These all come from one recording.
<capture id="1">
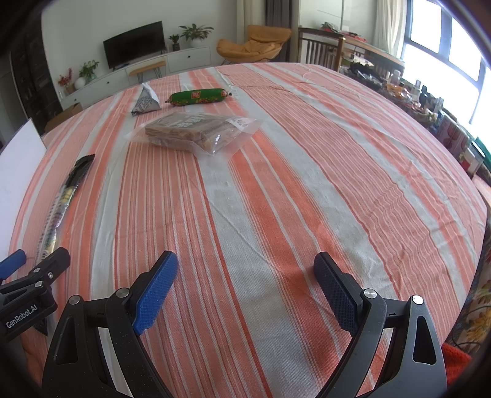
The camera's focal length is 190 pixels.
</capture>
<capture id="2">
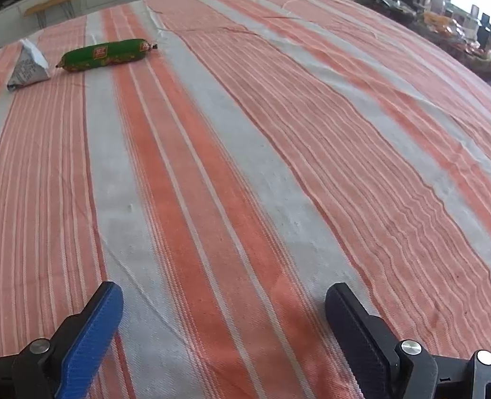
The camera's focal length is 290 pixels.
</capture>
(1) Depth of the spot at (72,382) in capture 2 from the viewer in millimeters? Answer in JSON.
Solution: {"estimate_mm": 55}
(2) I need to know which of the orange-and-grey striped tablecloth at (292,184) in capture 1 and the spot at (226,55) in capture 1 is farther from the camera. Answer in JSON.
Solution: {"estimate": "spot at (226,55) in capture 1"}
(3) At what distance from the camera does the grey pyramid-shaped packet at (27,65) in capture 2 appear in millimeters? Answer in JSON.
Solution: {"estimate_mm": 221}
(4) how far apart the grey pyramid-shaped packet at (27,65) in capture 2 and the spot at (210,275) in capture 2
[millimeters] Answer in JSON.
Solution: {"estimate_mm": 291}
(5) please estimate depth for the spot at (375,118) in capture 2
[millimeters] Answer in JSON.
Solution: {"estimate_mm": 207}
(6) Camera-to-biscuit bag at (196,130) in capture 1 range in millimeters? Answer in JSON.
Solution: {"estimate_mm": 174}
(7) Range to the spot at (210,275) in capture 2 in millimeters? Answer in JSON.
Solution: {"estimate_mm": 125}
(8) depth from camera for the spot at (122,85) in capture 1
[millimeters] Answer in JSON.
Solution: {"estimate_mm": 1876}
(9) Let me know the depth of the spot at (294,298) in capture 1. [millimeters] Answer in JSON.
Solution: {"estimate_mm": 103}
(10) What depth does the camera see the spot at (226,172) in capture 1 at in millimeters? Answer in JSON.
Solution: {"estimate_mm": 171}
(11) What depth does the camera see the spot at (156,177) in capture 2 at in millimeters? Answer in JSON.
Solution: {"estimate_mm": 159}
